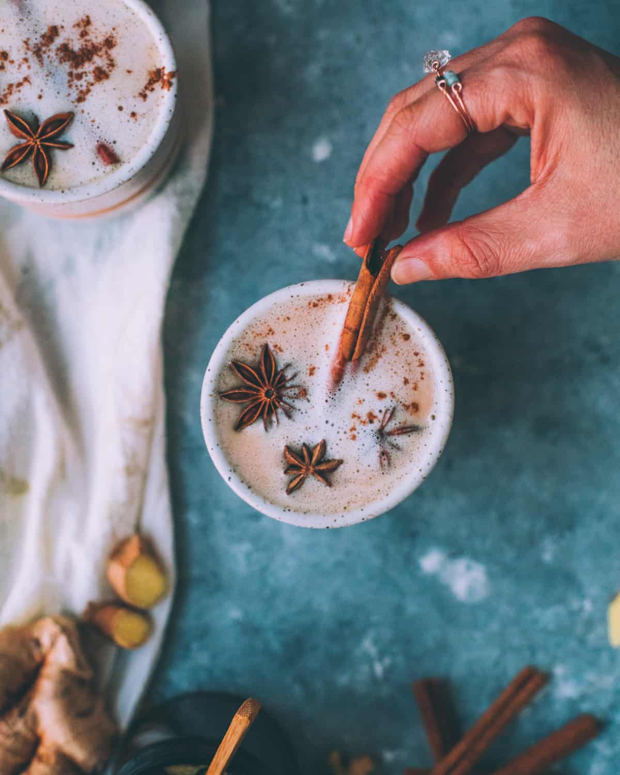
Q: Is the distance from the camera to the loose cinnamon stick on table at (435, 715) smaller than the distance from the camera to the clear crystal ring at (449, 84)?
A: No.
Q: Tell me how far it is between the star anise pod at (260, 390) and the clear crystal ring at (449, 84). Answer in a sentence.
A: My estimate is 116 millimeters.
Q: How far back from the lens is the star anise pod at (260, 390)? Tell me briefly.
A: Depth: 348 millimeters.
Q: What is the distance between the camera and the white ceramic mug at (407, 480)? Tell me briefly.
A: Maybe 346 millimeters.
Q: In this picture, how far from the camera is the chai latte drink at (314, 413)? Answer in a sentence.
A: That's 349 millimeters.
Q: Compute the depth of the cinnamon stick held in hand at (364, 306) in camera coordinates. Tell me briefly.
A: Maybe 337 millimeters.
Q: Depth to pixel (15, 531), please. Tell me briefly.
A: Estimated at 403 millimeters.
